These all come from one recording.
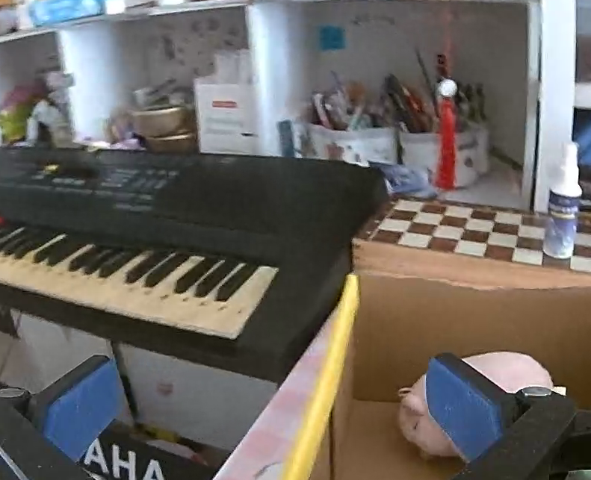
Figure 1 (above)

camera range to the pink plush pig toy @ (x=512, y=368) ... 32.4 centimeters.
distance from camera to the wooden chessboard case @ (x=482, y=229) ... 59.5 centimeters.
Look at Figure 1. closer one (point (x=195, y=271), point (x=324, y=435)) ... Point (x=324, y=435).
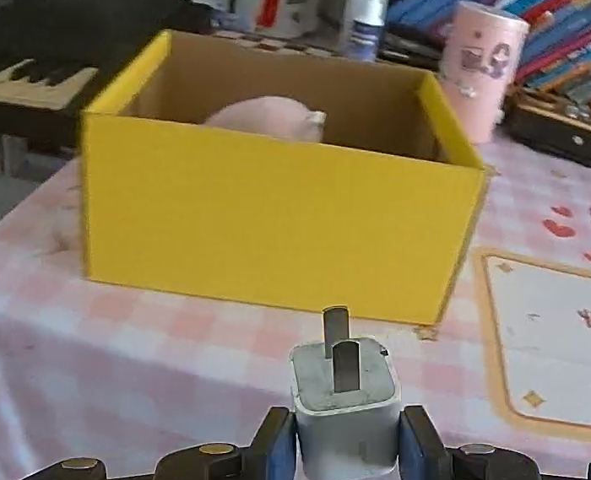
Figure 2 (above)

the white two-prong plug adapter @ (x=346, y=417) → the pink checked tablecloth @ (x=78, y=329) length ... 26.9 centimeters.
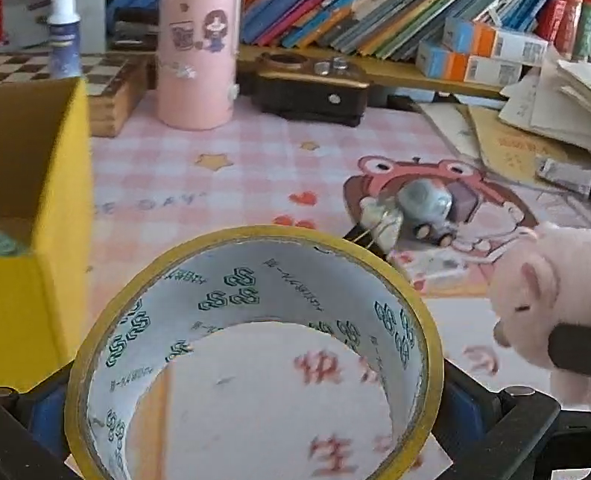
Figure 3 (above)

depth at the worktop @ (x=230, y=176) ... 49.9 centimeters.
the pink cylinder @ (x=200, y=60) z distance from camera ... 52.8 centimeters.
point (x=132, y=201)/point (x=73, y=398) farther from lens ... Point (x=132, y=201).
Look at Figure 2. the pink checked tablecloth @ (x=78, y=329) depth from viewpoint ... 35.7 centimeters.
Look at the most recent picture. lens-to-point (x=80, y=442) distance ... 10.2 centimeters.
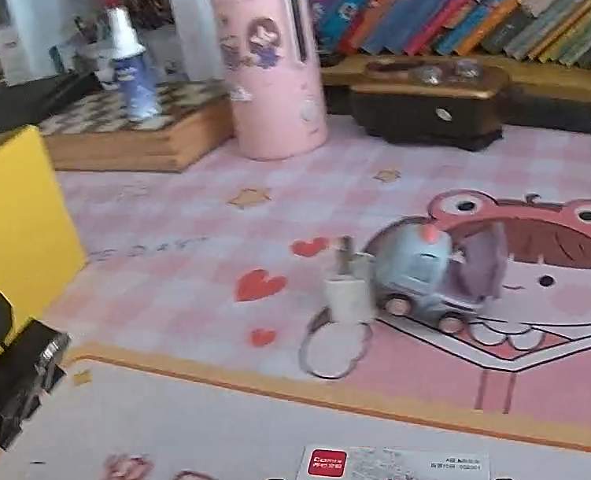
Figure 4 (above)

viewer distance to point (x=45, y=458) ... 27.3 centimeters.
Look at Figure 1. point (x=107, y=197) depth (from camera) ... 76.4 centimeters.
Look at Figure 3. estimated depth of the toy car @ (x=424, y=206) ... 42.0 centimeters.
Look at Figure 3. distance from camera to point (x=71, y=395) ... 10.9 centimeters.
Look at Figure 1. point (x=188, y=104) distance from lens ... 95.2 centimeters.
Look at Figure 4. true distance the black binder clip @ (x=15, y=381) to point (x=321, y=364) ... 15.6 centimeters.
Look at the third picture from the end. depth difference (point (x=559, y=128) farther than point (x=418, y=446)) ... 62.7 centimeters.
